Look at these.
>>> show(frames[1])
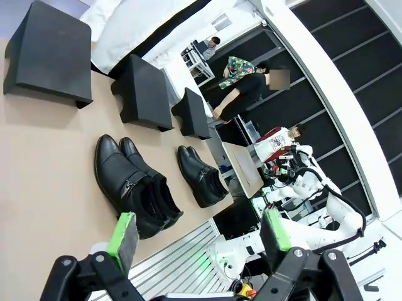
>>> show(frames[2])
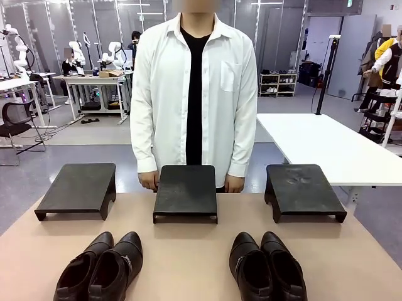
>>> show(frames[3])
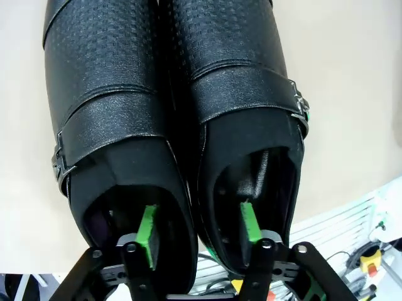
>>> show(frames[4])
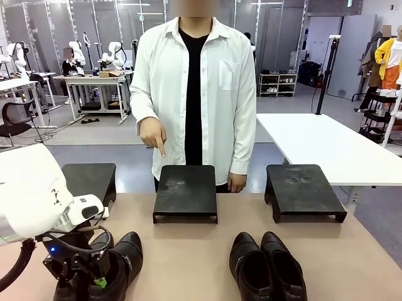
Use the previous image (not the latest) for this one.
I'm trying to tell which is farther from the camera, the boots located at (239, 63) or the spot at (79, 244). spot at (79, 244)
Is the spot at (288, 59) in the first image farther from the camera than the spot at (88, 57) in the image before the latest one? Yes
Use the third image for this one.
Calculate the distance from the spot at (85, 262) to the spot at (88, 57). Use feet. 0.3
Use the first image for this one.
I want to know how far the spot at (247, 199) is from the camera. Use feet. 6.7
